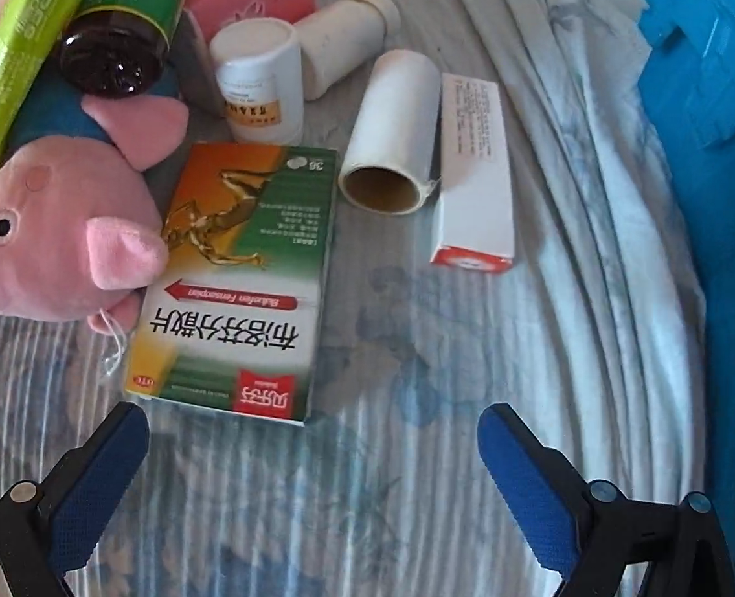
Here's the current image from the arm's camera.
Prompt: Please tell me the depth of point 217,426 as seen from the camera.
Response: 0.179 m.

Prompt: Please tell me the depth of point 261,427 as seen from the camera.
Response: 0.181 m.

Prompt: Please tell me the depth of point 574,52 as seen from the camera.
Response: 0.302 m.

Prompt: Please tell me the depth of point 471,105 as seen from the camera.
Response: 0.237 m.

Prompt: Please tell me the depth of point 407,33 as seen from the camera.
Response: 0.287 m.

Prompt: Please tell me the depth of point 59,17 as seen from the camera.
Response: 0.088 m.

